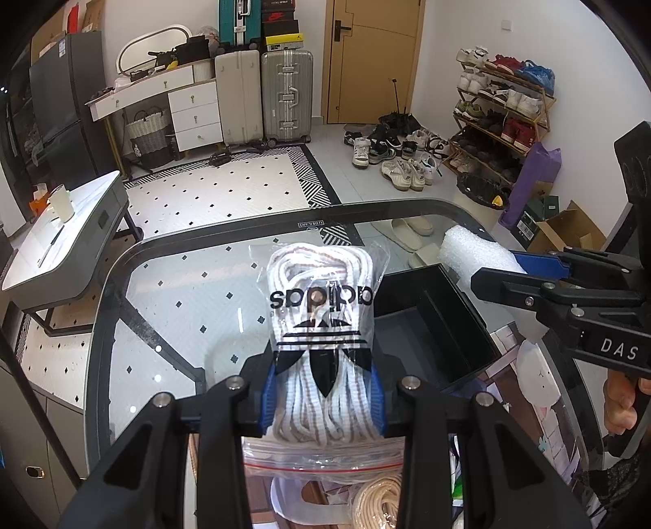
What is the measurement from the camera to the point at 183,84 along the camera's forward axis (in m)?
1.078

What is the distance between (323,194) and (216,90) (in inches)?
41.45

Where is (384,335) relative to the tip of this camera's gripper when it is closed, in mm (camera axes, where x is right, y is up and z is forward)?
(67, -37, 133)

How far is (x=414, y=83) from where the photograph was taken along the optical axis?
5.984ft

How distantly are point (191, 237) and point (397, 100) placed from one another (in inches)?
95.79

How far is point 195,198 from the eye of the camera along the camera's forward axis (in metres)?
1.172

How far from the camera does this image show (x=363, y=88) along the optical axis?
1.817 meters

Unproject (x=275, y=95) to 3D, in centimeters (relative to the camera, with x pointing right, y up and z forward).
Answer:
(-32.5, 116.1, 133.6)

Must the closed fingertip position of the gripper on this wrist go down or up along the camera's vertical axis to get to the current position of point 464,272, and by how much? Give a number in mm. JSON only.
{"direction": "up", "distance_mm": 34}

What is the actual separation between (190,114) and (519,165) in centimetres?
216.2

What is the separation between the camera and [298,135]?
1.610 m

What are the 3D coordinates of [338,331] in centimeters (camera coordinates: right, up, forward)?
(0.6, -2.4, 9.6)

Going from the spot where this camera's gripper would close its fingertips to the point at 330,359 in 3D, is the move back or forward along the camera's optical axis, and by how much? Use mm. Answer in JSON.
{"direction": "back", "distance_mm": 38}

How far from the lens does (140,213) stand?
1099 millimetres

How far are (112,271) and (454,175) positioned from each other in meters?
1.891

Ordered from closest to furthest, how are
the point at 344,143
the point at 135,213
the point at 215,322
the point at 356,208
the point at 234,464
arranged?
the point at 234,464
the point at 356,208
the point at 215,322
the point at 135,213
the point at 344,143

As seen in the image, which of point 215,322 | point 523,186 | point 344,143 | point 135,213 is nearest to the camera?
point 215,322

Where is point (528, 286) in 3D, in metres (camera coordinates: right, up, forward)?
(0.105, -0.008, 0.096)

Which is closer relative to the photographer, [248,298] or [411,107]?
[248,298]

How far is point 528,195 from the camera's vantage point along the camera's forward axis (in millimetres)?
968

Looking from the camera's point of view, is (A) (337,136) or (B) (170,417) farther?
(A) (337,136)

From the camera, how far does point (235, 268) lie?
0.874 metres

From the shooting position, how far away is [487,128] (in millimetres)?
1128

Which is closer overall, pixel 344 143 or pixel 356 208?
pixel 356 208

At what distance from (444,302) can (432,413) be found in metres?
0.202

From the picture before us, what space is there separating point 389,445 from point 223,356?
0.682 m

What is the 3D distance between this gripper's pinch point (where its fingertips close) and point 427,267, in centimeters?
15.6
